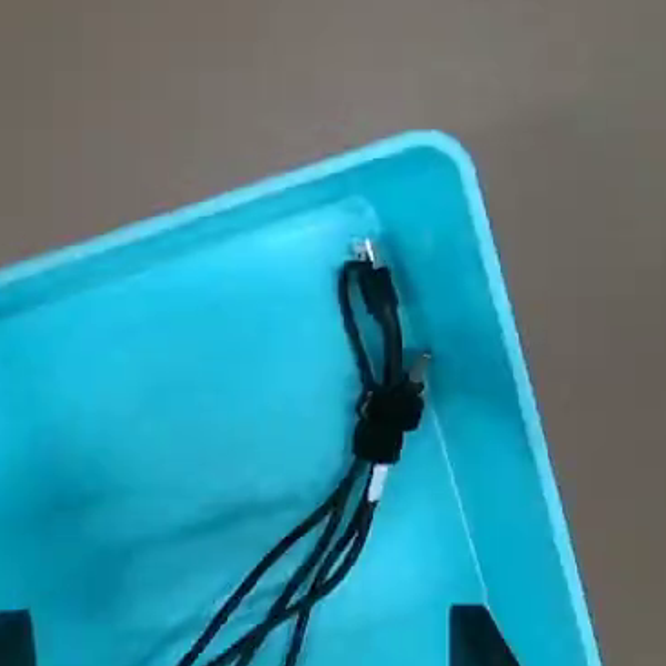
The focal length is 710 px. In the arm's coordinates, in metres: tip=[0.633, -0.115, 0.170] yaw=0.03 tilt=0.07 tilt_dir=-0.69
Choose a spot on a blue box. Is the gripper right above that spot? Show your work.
Blue box: at (73, 435)
Where the gripper would land: (250, 427)
Offset right in the picture ~ -0.079 m
Offset up in the picture ~ -0.002 m
Picture right, in the arm's axes = (cos(yaw), sin(yaw)) = (cos(0.03), sin(0.03)) = (1.000, 0.030)
Picture up, in the arm's axes = (-sin(yaw), cos(yaw)) = (-0.030, 1.000)
Move = offset right * picture right + offset up * picture up = -0.079 * (1.000, 0.030) + (-0.002) * (-0.030, 1.000) = (-0.079, -0.004) m
Goal = tip + move = (0.633, -0.115) + (-0.079, -0.004) = (0.554, -0.119) m
Distance to move = sqrt((-0.079)**2 + (-0.004)**2) = 0.079 m
Lined up (within 0.02 m)? 0.079 >= 0.02, so no
